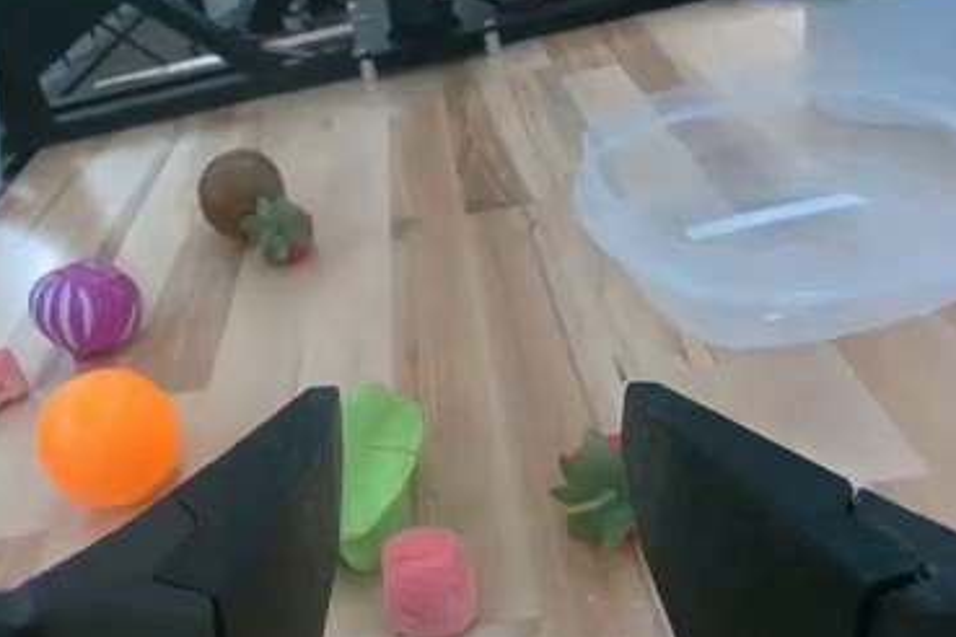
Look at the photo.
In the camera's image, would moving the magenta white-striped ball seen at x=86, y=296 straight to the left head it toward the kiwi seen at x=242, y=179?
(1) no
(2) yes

(1)

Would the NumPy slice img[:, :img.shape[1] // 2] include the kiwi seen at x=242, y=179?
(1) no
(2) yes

(2)

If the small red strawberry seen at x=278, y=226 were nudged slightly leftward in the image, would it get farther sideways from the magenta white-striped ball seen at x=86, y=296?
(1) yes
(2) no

(2)

